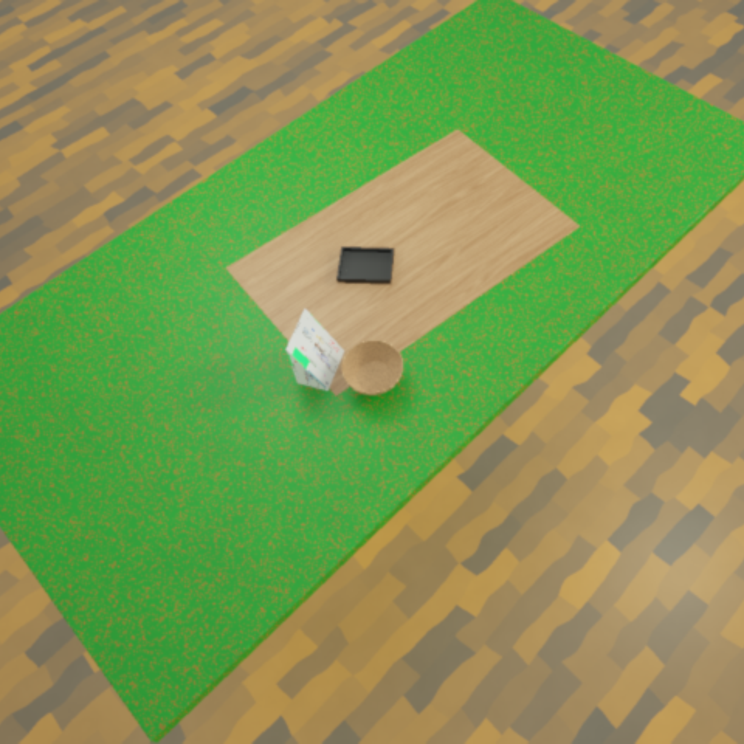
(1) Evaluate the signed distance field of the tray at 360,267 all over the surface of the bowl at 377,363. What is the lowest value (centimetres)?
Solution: Approximately 13 centimeters.
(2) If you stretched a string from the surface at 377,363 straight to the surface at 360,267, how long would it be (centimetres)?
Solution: Approximately 19 centimeters.
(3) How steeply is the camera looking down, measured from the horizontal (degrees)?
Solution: Approximately 59°.
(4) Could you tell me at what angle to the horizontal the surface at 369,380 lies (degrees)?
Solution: Approximately 1°.
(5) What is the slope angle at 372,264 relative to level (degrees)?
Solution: Approximately 0°.
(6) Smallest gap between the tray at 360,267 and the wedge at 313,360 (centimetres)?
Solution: Approximately 12 centimeters.
